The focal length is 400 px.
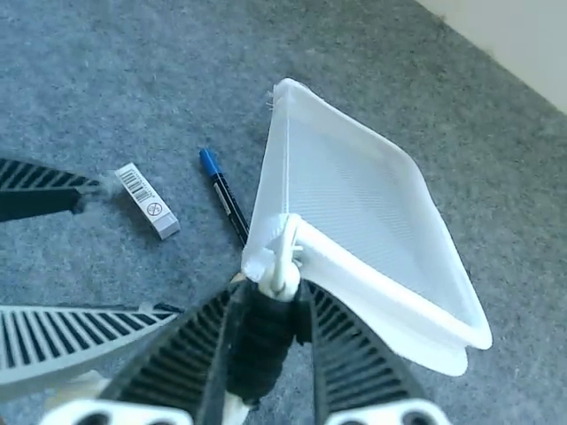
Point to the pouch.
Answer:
[353,212]

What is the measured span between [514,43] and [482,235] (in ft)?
0.71

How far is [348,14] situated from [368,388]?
43.2cm

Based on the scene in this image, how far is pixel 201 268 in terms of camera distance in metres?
0.28

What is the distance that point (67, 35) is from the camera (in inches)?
14.17

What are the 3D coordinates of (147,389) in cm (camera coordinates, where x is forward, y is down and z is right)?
(8.0, 3.5, -3.0)

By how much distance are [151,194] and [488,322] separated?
26.7 cm

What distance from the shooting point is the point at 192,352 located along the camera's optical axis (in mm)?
92

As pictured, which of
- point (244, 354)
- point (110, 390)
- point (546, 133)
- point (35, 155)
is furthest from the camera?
point (546, 133)

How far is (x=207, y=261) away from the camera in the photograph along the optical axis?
11.33 inches

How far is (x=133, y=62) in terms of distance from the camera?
357mm

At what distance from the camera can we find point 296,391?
10.19 inches

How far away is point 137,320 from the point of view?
133 mm

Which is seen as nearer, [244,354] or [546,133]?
[244,354]

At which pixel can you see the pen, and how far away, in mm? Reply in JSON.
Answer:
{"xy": [221, 194], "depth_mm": 305}

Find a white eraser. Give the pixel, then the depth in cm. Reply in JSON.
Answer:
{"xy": [145, 201], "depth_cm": 29.1}

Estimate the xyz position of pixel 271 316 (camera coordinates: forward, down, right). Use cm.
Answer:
(11.8, 3.1, -0.7)

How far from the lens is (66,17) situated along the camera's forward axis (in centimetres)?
36.9

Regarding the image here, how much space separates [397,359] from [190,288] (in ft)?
0.69

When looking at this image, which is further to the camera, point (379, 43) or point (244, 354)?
point (379, 43)
